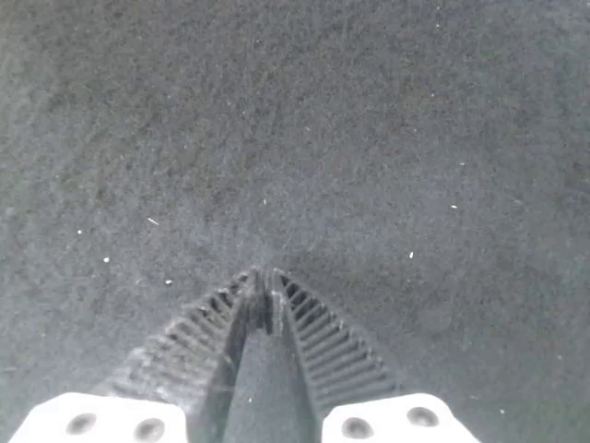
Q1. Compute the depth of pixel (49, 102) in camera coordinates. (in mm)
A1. 149 mm

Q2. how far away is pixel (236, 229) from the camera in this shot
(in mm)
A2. 142 mm

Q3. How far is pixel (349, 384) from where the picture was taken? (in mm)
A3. 90 mm

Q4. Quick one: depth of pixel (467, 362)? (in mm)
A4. 135 mm

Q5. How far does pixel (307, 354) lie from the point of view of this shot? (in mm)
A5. 98 mm

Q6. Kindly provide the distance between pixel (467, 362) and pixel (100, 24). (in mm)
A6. 171 mm

